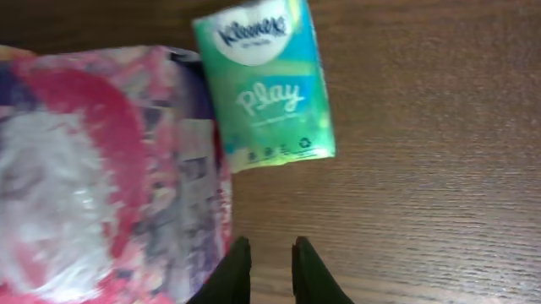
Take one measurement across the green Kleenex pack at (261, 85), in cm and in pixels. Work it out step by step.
True size ≈ 5.1 cm
Endpoints: (212, 95), (323, 73)
Size in pixels = √((323 - 212)² + (95 - 73)²) = 113 px
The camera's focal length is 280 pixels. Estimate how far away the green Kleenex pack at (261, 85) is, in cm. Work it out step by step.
Depth = focal length · true size / size in pixels = 280 · 5.1 / 113 = 12.6 cm
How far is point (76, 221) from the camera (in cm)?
11.6
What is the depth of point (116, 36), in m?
0.17
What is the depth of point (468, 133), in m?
0.14
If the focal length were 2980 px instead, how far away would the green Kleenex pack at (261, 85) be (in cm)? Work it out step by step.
Depth = focal length · true size / size in pixels = 2980 · 5.1 / 113 = 134.5 cm
